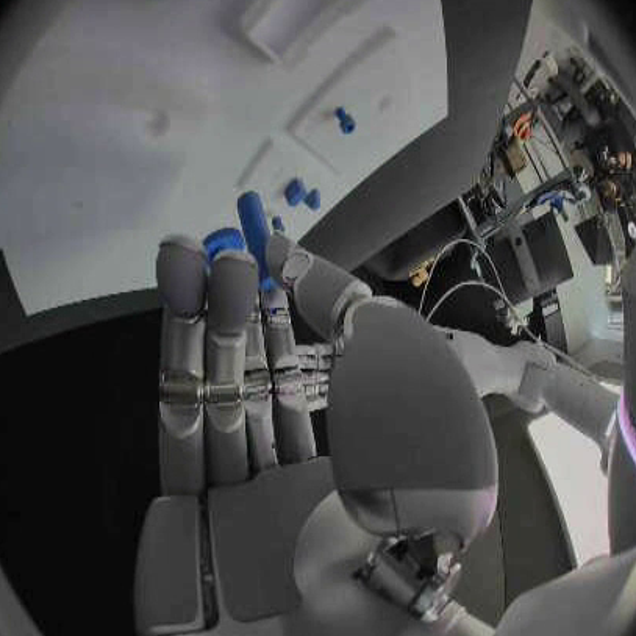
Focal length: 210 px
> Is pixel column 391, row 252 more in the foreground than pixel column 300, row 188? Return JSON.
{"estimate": false}
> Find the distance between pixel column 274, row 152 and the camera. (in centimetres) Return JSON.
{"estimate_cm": 17.1}
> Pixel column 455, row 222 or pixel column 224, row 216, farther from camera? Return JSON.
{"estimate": "pixel column 455, row 222"}
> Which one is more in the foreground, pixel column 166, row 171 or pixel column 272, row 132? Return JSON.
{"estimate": "pixel column 166, row 171"}
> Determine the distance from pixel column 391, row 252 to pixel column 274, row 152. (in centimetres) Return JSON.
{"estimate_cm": 131.3}
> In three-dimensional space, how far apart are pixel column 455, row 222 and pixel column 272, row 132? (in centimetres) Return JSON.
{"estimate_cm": 132.0}
